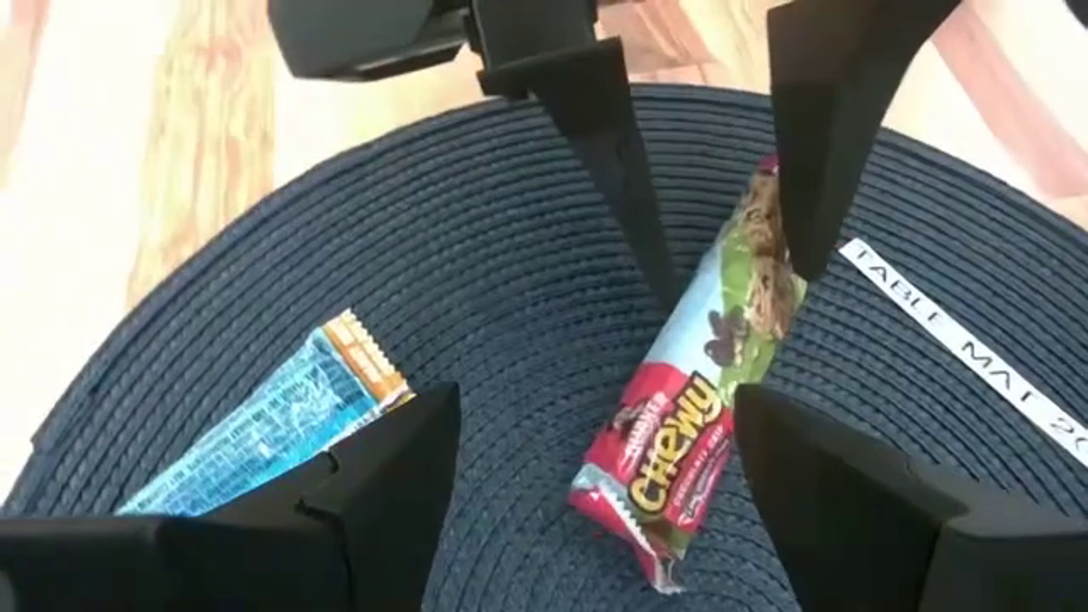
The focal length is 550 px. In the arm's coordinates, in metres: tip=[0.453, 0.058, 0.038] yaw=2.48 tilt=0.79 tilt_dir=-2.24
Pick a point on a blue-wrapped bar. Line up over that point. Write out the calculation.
Blue-wrapped bar: at (255, 424)
Spot straight below the gripper: (579, 449)
Offset right in the image ~ -0.092 m
Offset up in the image ~ 0.006 m
Image right, in the arm's axes = (cos(yaw), sin(yaw)) = (cos(2.48), sin(2.48)) = (-0.789, 0.614)
Image up, in the arm's axes = (-sin(yaw), cos(yaw)) = (-0.614, -0.789)
Move = offset right * image right + offset up * image up = -0.092 * (-0.789, 0.614) + 0.006 * (-0.614, -0.789) = (0.069, -0.061) m
Target = tip + move = (0.453, 0.058) + (0.069, -0.061) = (0.522, -0.003) m
Distance to move = sqrt(0.069**2 + (-0.061)**2) = 0.092 m
Already lined up (within 0.02 m)? 0.092 >= 0.02, so no
